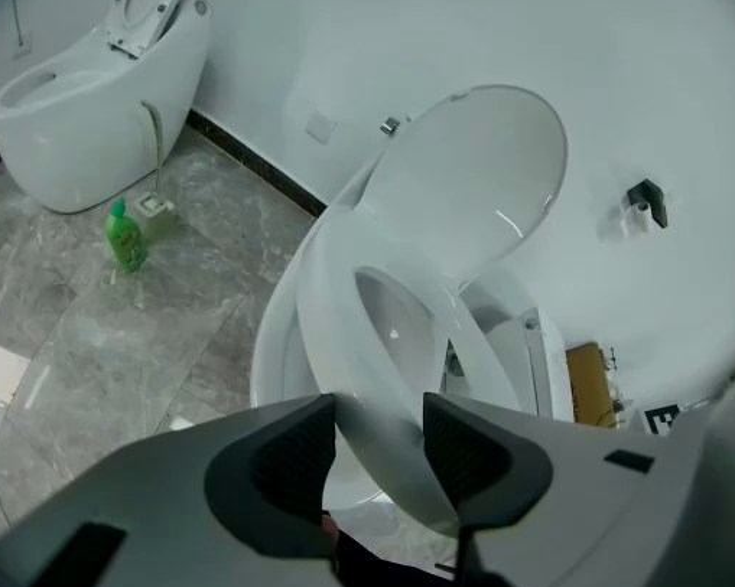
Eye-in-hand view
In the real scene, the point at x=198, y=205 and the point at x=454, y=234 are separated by 32.7 in, point to point.
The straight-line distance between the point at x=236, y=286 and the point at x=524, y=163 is 31.5 in.
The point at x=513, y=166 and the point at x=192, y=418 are 35.5 in apart.
